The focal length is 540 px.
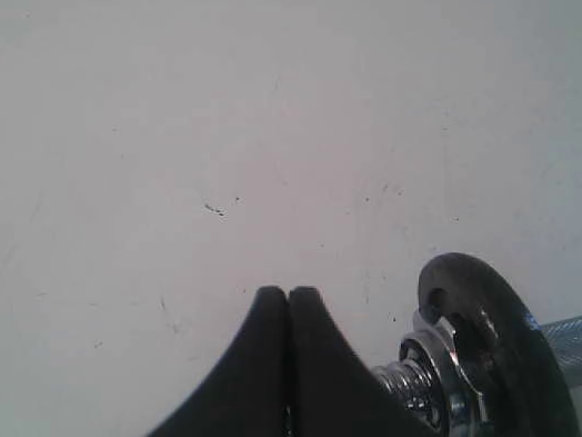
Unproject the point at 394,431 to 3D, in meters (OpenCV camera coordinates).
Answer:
(0.012, 0.026, 0.069)

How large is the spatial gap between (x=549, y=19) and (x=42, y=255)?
475 millimetres

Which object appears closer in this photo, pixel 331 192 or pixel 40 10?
pixel 331 192

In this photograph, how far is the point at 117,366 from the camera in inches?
9.49

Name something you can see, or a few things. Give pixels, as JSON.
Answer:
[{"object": "chrome nut", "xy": [442, 367]}]

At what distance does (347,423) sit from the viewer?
0.232ft

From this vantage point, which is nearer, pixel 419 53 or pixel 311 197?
pixel 311 197

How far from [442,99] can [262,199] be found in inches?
6.85

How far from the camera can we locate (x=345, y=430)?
6.9 cm

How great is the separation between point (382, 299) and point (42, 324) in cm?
16.0

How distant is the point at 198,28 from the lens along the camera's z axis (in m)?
0.475

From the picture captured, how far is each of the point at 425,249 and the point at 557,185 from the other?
0.352ft

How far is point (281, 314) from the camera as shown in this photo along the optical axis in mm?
102

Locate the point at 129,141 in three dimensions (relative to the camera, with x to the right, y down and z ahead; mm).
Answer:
(-106, -50, 355)

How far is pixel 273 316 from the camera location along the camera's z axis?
0.101 meters

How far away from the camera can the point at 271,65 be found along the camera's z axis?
1.423 ft

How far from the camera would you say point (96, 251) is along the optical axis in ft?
0.939

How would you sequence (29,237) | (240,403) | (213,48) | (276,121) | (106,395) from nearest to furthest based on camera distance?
1. (240,403)
2. (106,395)
3. (29,237)
4. (276,121)
5. (213,48)
